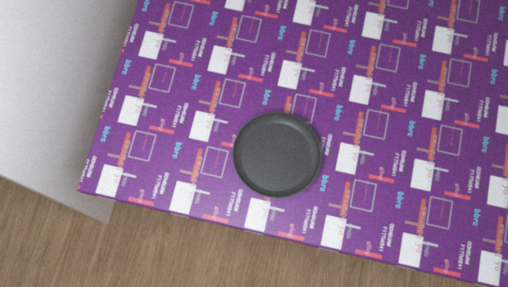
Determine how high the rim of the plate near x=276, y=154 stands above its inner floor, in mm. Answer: 19 millimetres.
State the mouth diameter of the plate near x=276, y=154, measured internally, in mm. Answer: 177 millimetres.
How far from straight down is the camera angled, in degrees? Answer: 15 deg.
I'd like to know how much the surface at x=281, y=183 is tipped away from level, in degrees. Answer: 0 deg.
